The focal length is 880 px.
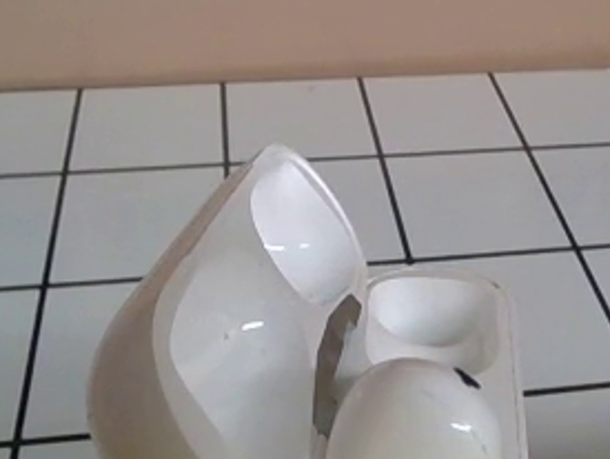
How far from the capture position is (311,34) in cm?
63.0

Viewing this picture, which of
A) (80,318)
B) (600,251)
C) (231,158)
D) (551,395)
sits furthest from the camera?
(231,158)

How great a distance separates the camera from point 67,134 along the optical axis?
1.937 feet

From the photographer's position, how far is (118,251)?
50.5 centimetres

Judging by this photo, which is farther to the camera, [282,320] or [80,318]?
[80,318]

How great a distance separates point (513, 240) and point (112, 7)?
312mm

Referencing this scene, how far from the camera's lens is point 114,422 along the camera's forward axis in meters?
0.073

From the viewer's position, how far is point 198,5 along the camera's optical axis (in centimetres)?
60.8

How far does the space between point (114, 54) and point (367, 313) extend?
0.555 meters

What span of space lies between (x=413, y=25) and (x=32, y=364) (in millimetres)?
357

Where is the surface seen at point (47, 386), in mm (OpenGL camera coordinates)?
(-122, -75, -433)

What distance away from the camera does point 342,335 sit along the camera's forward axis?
9.8 cm

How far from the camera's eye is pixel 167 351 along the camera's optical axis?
70mm

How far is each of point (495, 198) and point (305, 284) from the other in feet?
1.487

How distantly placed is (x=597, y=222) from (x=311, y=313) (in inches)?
18.25

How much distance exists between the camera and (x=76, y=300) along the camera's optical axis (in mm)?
477

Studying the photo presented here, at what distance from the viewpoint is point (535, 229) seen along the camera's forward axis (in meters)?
0.517

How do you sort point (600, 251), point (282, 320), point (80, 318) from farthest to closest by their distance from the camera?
1. point (600, 251)
2. point (80, 318)
3. point (282, 320)

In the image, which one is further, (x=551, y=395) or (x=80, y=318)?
(x=80, y=318)

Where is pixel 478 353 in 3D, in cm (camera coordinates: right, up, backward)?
(2.0, -1.4, -10.0)

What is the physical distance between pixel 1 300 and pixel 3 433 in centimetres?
8.7

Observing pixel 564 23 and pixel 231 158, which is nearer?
pixel 231 158

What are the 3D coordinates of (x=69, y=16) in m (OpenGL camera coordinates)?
(-0.158, 0.144, -0.604)
